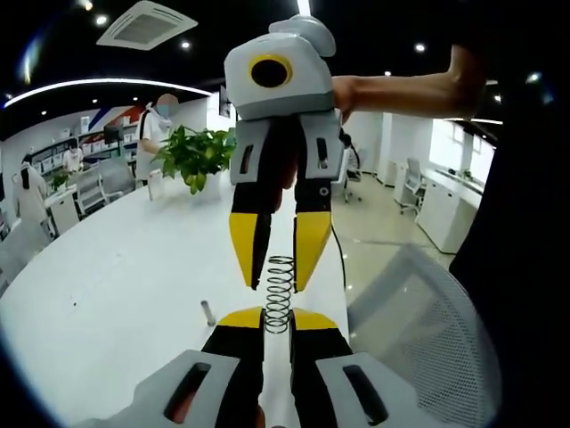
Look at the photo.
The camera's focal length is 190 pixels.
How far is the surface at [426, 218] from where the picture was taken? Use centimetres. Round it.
about 207 centimetres

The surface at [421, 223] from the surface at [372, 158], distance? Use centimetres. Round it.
about 318 centimetres

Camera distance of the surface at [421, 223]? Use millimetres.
about 2175 millimetres

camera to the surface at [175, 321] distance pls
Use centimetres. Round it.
about 26 centimetres

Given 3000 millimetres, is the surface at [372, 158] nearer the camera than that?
no

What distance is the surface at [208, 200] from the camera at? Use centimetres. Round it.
about 77 centimetres

